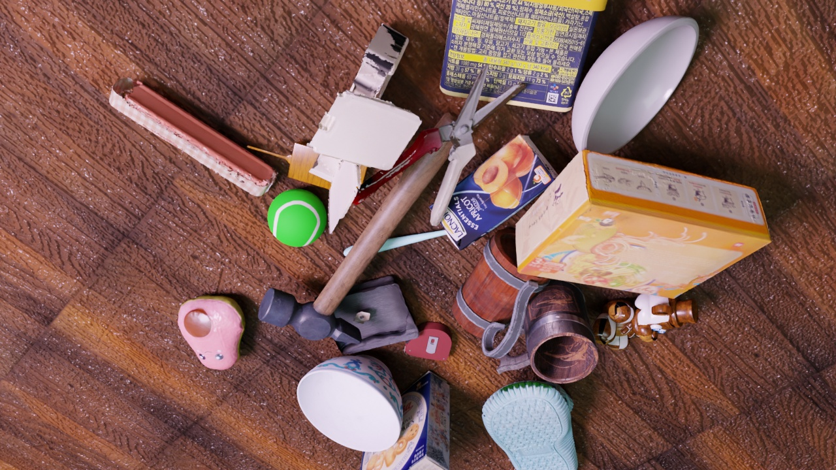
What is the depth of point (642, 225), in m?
0.571
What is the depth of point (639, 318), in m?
0.674
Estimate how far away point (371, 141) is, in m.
0.514
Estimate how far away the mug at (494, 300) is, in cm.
68.3
